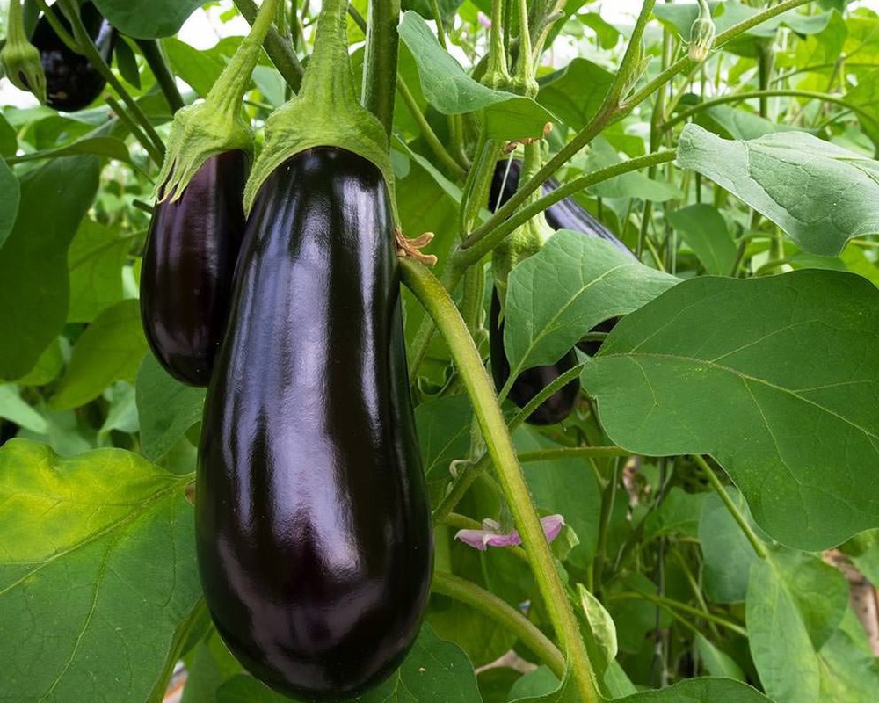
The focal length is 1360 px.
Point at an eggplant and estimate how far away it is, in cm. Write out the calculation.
Position in the image: (314, 441)
Endpoints: (314, 696), (318, 147)
Apparent size = √((318 − 314)² + (696 − 147)²) = 549 px
True size ≈ 19.1 cm
Depth = focal length × true size / apparent size = 1360 × 19.1 / 549 = 47.3 cm
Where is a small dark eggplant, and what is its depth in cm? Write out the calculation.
Position in the image: (193, 267)
Endpoints: (172, 374), (218, 155)
Apparent size = √((218 − 172)² + (374 − 155)²) = 224 px
True size ≈ 9.1 cm
Depth = focal length × true size / apparent size = 1360 × 9.1 / 224 = 55.2 cm
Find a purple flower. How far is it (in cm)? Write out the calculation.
Position in the image: (506, 538)
Endpoints: (455, 539), (563, 525)
Apparent size = √((563 − 455)² + (539 − 525)²) = 109 px
True size ≈ 5.1 cm
Depth = focal length × true size / apparent size = 1360 × 5.1 / 109 = 63.6 cm
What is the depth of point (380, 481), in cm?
46.7
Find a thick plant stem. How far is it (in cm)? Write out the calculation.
Position in the image: (500, 617)
Endpoints: (435, 571), (563, 661)
Apparent size = √((563 − 435)² + (661 − 571)²) = 156 px
True size ≈ 7.2 cm
Depth = focal length × true size / apparent size = 1360 × 7.2 / 156 = 62.8 cm
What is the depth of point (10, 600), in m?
0.512
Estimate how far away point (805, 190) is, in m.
0.517
